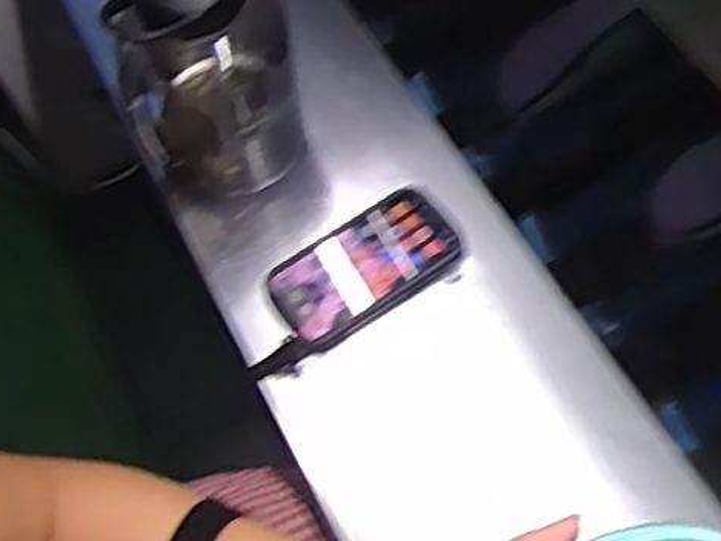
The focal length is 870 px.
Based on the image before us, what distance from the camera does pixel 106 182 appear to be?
60.35 inches

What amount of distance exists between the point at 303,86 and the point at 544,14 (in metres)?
0.251

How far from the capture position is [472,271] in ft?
2.294

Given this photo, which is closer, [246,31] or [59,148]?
[246,31]

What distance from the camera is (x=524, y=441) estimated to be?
657 millimetres

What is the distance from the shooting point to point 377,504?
0.671m

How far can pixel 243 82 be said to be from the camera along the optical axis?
28.94 inches

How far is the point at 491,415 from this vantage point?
666mm

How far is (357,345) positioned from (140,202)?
38.86 inches

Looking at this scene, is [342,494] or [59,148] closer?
[342,494]

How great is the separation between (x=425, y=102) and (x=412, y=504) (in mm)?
388

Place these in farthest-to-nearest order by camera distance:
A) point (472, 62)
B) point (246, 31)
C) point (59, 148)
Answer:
point (59, 148) > point (472, 62) > point (246, 31)

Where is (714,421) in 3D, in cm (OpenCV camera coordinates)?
(28.0, 12.0, 68.6)

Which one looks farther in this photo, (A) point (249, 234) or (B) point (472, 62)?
(B) point (472, 62)

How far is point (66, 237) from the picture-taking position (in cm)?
165.1

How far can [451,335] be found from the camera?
686 mm

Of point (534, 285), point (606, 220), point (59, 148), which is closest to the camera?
point (534, 285)

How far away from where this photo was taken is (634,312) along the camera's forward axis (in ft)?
2.421

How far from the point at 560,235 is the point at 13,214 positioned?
1204 mm

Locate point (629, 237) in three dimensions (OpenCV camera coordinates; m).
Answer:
(0.234, -0.029, 0.754)

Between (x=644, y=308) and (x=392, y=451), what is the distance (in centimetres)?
24.9

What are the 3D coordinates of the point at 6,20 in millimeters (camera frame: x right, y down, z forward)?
(-503, -356, 1241)

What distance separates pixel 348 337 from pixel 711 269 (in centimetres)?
31.2
